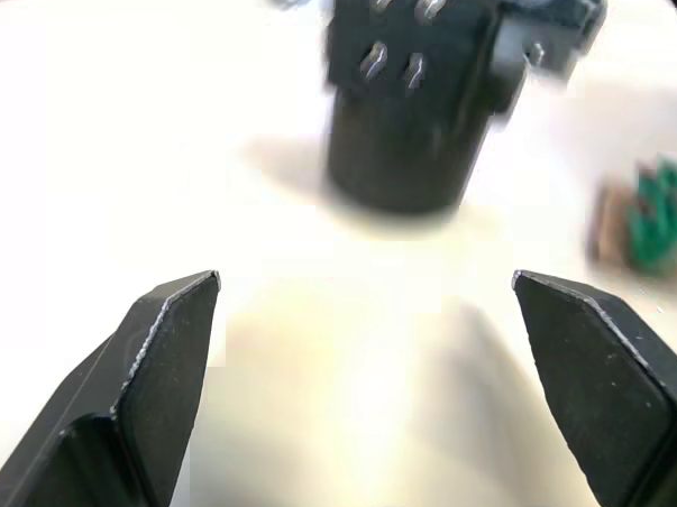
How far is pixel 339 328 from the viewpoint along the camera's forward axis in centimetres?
11.4

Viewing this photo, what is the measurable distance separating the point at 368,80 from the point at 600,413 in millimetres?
93

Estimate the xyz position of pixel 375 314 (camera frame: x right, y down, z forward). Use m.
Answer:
(0.010, 0.016, 0.118)

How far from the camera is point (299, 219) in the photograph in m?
0.14

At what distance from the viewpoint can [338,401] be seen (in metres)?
0.10

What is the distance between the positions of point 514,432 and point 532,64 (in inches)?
3.45

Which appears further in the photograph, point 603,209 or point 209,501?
point 603,209

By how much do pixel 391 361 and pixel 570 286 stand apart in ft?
0.15

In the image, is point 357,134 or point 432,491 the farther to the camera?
point 357,134

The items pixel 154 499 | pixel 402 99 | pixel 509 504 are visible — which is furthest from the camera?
pixel 402 99

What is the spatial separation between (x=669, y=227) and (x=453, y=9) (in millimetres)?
101

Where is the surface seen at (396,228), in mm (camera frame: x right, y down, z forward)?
(19, -8, 143)

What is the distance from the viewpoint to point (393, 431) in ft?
0.32

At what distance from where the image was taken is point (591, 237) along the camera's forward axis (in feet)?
0.48

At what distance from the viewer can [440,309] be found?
12.1 centimetres

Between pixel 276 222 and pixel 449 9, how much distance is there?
0.246 feet

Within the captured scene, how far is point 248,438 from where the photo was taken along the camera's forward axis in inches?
3.53

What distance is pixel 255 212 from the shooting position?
0.14 meters

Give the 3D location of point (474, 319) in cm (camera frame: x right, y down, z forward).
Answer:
(3.6, 1.8, 11.9)

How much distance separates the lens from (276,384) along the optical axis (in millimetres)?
100

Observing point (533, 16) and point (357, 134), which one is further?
point (357, 134)

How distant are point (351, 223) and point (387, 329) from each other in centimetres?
4.1

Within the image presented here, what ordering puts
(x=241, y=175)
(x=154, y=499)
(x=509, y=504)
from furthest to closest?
(x=241, y=175)
(x=509, y=504)
(x=154, y=499)
